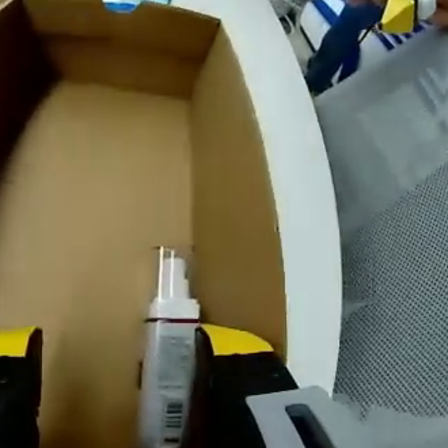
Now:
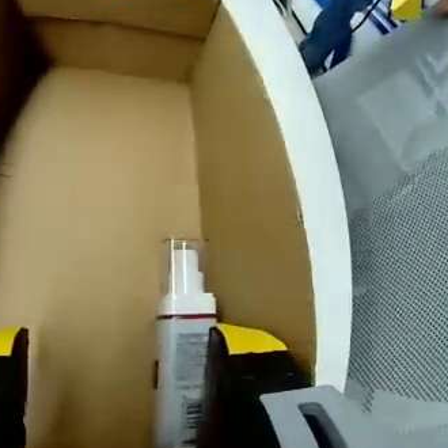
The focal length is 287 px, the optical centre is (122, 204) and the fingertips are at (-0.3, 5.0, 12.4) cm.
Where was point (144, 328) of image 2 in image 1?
[131, 330]
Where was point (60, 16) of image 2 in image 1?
[69, 33]
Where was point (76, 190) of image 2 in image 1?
[78, 199]
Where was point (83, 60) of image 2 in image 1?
[90, 74]
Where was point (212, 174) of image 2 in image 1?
[204, 187]
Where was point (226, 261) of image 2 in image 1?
[212, 267]
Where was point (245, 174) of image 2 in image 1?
[232, 188]
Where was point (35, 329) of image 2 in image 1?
[46, 330]
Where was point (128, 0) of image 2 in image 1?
[132, 21]
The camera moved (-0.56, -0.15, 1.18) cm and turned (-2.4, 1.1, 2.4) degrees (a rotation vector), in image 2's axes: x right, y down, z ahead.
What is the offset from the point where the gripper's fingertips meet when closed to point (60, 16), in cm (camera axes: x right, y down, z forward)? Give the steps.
Match in image 1: (69, 33)
Lens distortion: too large to triangulate
Depth by eye ≈ 17.3 cm
Right of the camera ≈ -4.5 cm
Down from the camera ≈ -13.6 cm
From the fingertips = (right, down, depth) − fingertips = (-4.5, -13.6, 17.3) − (-0.3, 5.0, 12.4) = (-4.2, -18.6, 4.9) cm
Between the fingers? no
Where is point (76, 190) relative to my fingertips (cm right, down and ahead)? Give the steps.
Match in image 1: (78, 199)
Lens distortion: small
Corrected for the turn = (78, 199) rotated by (2.4, -1.1, -2.4) degrees = (72, 189)
Disparity in x = 72 − 76 = -4 px, too small to triangulate
Depth by eye ≈ 17.2 cm
Right of the camera = (x − centre x) × depth ÷ focal length = (76 − 122) × 17.2 ÷ 287 = -2.8 cm
Down from the camera = (y − centre y) × depth ÷ focal length = (190 − 204) × 17.2 ÷ 287 = -0.8 cm
From the fingertips = (right, down, depth) − fingertips = (-2.8, -0.8, 17.2) − (-0.3, 5.0, 12.4) = (-2.5, -5.8, 4.8) cm
Between the fingers? no
